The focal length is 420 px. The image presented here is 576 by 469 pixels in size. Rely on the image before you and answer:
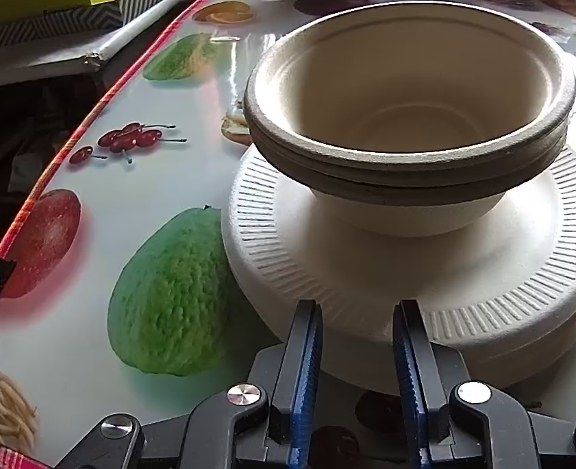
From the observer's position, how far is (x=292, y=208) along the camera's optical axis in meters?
0.188

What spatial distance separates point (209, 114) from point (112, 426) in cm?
23.8

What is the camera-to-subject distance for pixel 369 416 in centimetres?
13.9

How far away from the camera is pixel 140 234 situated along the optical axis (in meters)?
0.212

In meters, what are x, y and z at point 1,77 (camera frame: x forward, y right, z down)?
(0.444, -0.396, -0.196)

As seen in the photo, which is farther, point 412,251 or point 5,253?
point 5,253

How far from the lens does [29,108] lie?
0.803 meters

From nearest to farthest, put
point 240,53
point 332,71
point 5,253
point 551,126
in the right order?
point 551,126 < point 332,71 < point 5,253 < point 240,53

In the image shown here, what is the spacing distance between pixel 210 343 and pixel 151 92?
22.4 cm

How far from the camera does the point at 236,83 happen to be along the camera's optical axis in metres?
0.303

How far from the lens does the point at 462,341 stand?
0.122 metres

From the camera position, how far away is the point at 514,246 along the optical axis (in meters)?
0.157

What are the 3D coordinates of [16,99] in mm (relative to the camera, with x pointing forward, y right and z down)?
(792, -640, -289)

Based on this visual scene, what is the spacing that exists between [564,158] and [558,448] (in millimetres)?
163

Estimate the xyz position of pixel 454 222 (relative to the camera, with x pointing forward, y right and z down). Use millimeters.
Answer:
(153, 64, -4)

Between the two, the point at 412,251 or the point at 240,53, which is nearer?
the point at 412,251

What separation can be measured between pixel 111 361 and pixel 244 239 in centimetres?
7.9

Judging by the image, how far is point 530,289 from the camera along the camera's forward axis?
0.132m

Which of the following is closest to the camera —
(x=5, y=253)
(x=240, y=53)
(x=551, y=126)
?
(x=551, y=126)

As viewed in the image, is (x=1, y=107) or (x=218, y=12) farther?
(x=1, y=107)

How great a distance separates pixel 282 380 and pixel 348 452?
6.4 centimetres

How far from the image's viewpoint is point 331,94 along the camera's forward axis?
0.636ft

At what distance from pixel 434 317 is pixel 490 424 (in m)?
0.071
